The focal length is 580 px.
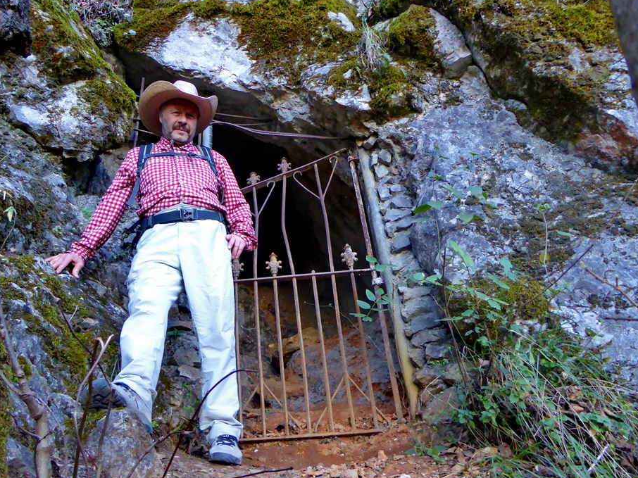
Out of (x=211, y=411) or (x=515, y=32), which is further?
(x=515, y=32)

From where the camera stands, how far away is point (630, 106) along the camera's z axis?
3.67m

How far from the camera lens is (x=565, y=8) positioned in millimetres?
4187

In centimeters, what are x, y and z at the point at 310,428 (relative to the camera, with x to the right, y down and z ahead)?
(-5, 111, 334)

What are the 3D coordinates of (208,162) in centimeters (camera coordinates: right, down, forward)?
(-69, -47, 355)

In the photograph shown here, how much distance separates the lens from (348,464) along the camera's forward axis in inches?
115

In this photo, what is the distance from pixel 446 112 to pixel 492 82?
41cm

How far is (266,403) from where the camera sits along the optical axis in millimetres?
4086

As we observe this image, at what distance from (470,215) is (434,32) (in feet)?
6.82

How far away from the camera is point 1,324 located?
48.1 inches

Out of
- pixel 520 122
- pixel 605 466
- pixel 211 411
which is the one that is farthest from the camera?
pixel 520 122

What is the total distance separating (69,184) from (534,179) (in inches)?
125

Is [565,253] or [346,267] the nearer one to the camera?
[565,253]

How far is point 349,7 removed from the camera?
205 inches

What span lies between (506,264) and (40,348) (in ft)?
7.53

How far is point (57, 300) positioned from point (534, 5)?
3.75m

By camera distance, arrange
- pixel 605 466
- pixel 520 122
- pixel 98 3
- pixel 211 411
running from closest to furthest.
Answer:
pixel 605 466 → pixel 211 411 → pixel 520 122 → pixel 98 3

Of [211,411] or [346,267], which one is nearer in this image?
[211,411]

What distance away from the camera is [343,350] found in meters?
3.60

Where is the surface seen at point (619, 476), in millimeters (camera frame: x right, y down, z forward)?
(1209, 959, 2362)

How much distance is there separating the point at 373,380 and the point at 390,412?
40cm

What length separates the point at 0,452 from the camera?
144cm

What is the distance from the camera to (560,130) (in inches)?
153
